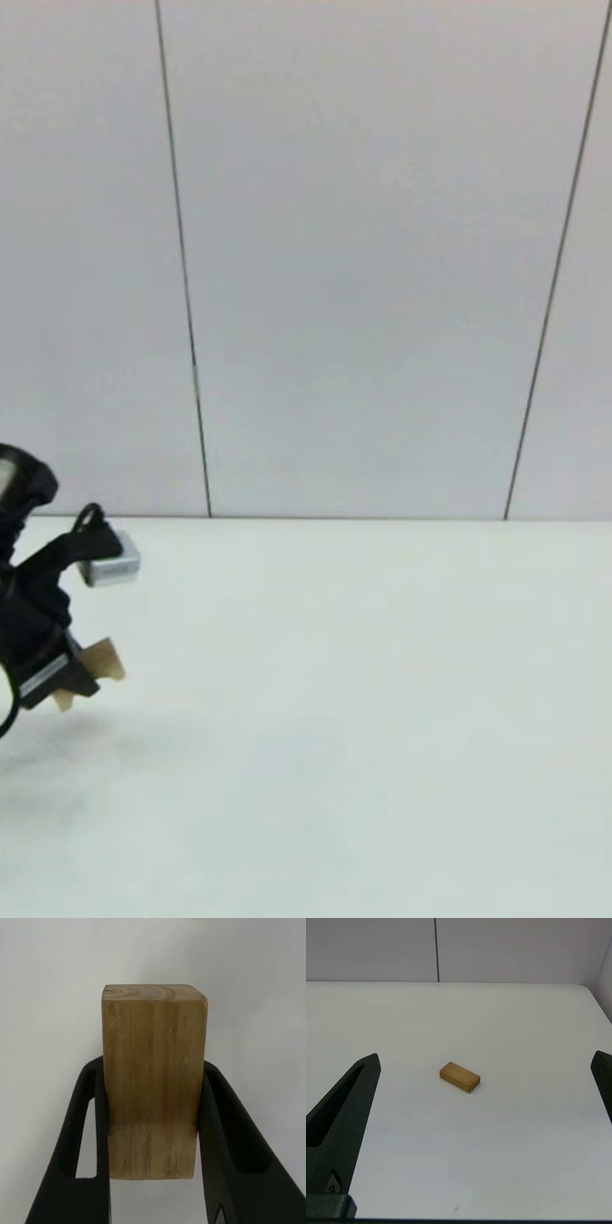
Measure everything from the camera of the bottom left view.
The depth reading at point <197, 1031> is 10 centimeters.
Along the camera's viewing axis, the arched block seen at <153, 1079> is 10 centimeters out.
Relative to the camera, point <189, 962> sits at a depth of 18 centimeters.
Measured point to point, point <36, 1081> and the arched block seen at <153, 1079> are 12 centimeters apart.
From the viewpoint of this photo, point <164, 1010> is 9 centimeters away.
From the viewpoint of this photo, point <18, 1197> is 22 centimeters away.
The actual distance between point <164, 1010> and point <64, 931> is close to 11 centimeters.
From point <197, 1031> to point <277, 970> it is 11 centimeters.
